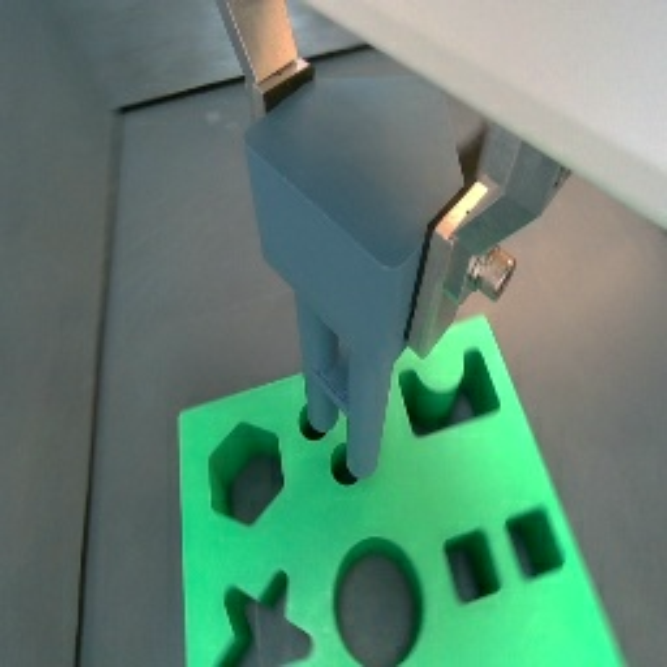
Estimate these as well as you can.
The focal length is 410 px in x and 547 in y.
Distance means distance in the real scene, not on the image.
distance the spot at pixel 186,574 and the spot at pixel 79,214 30.6 cm
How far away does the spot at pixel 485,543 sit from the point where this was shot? 24.6 cm
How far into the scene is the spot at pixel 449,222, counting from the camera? 11.2 cm
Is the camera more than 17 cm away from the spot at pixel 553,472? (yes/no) yes
